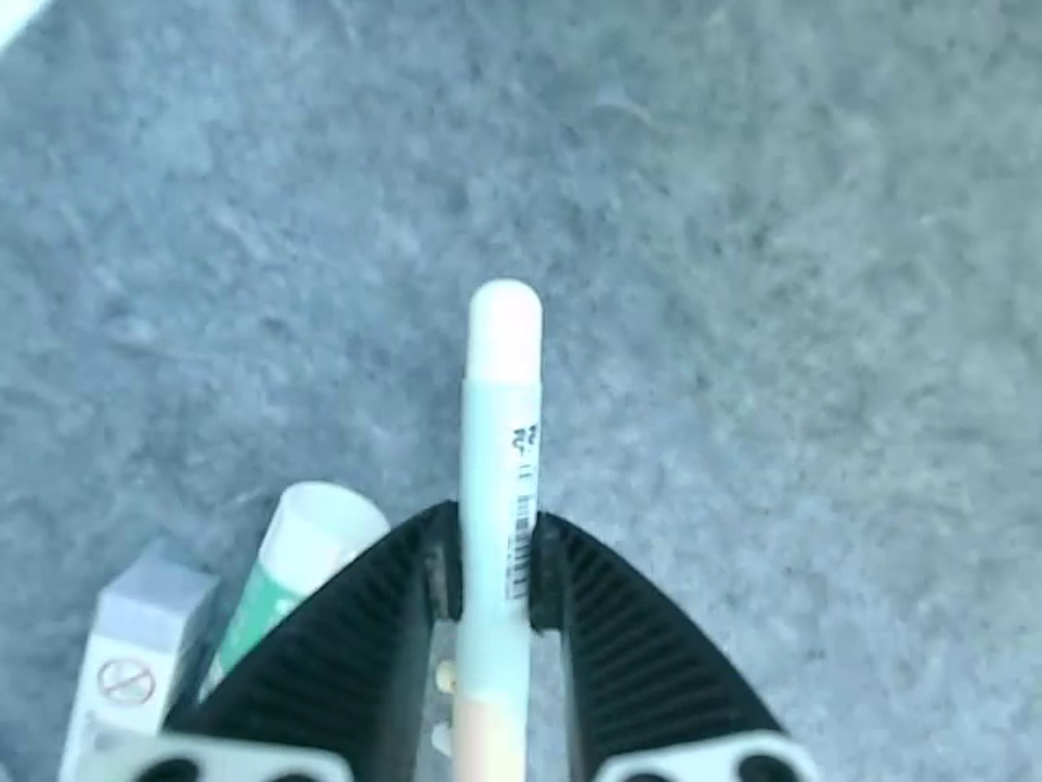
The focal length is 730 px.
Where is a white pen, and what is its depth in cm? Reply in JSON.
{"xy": [503, 373], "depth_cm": 11.6}
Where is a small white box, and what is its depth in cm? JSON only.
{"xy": [127, 678], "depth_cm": 13.2}
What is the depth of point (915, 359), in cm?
13.9
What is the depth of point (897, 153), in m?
0.13
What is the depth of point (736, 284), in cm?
13.4
